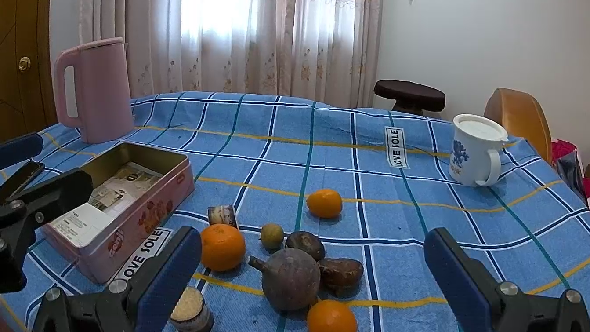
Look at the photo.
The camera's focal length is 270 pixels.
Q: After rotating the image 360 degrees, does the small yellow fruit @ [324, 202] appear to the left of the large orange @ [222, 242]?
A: No
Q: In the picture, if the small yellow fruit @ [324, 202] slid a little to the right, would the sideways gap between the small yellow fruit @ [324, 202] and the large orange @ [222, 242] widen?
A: Yes
